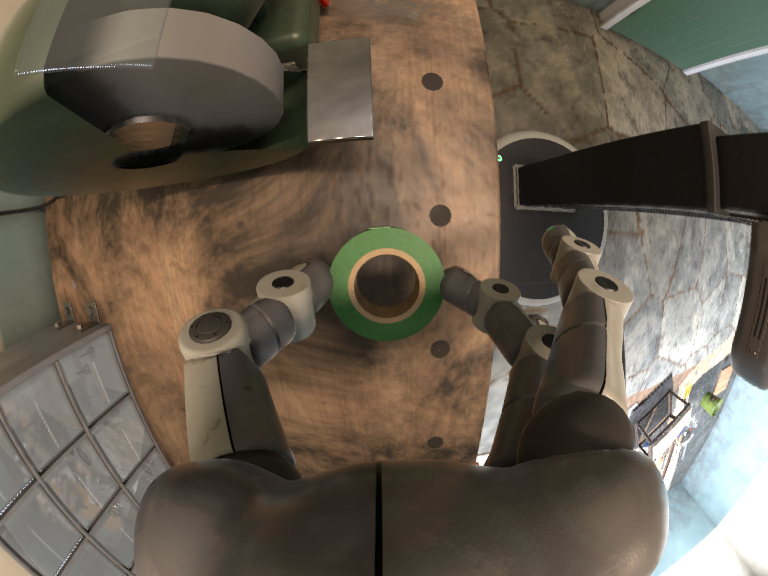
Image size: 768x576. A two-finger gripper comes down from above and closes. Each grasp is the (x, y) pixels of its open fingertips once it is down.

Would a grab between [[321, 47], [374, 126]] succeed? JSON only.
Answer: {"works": false, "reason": "finger_hits_object"}

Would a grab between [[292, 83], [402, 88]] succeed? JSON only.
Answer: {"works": true}

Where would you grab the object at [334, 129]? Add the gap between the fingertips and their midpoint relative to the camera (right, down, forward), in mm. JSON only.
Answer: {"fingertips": [[300, 110], [393, 104]], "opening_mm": 55, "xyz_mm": [-22, -107, 149]}

